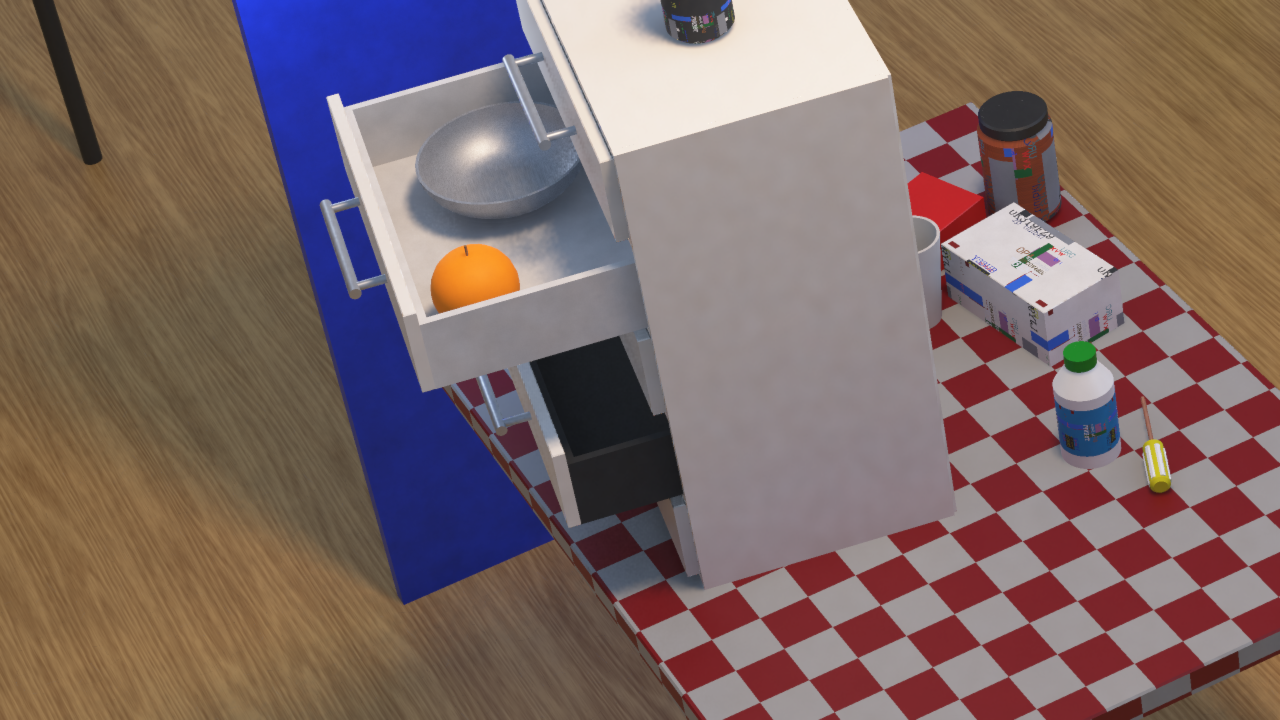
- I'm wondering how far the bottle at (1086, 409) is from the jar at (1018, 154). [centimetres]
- 38 cm or so.
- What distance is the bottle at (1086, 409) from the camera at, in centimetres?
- Around 342 cm.
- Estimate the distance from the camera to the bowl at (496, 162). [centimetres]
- It's roughly 347 cm from the lens.
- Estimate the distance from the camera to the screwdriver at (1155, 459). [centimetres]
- I'd estimate 343 cm.
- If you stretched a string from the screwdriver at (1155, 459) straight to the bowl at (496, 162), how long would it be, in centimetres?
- My estimate is 67 cm.
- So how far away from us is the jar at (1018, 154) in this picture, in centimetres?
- 370 cm, roughly.
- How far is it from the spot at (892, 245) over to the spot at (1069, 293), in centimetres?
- Close to 37 cm.
